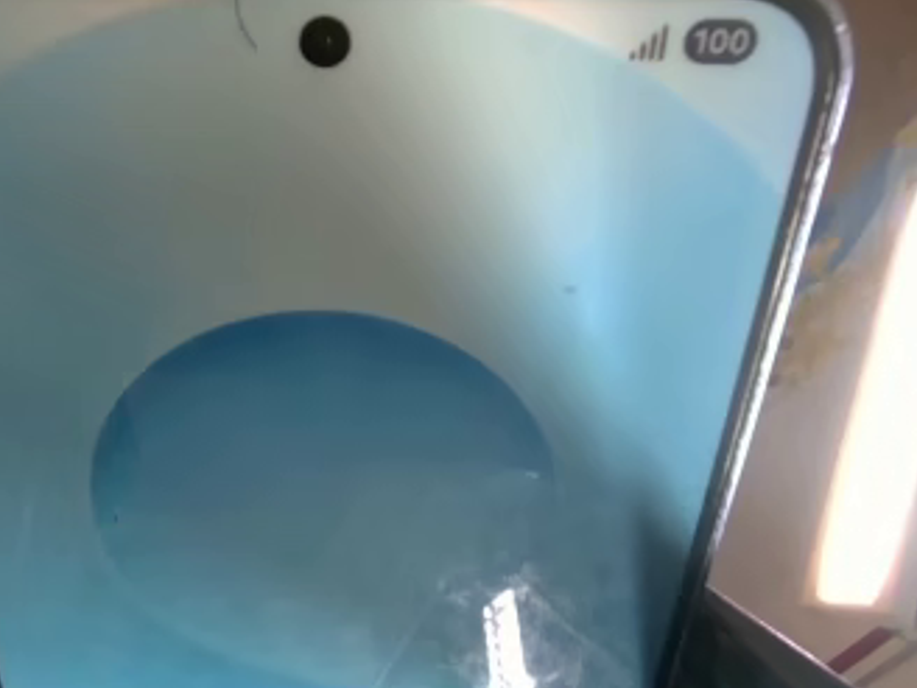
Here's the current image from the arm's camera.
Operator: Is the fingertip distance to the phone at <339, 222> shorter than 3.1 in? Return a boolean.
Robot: True
